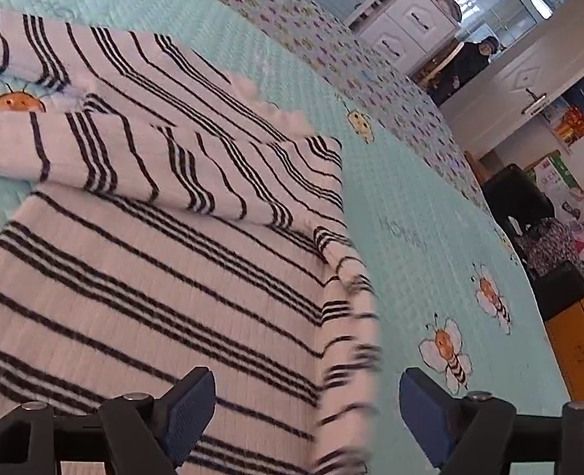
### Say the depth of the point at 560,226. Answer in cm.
177.4 centimetres

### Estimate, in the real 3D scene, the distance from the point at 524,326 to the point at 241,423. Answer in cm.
79.6 centimetres

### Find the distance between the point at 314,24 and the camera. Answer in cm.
124.9 centimetres

